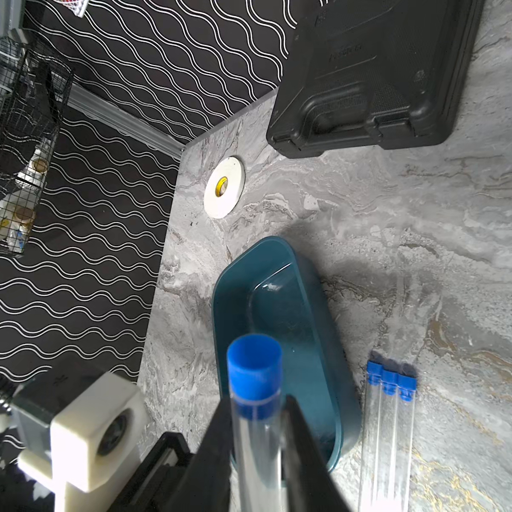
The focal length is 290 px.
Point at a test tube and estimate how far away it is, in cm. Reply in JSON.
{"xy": [253, 353], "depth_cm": 7.7}
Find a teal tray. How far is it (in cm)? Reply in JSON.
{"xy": [268, 295], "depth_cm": 43.2}
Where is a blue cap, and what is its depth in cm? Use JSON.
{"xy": [407, 382], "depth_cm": 26.5}
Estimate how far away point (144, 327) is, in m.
0.777
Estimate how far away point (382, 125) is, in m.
0.295
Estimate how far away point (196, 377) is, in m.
0.524
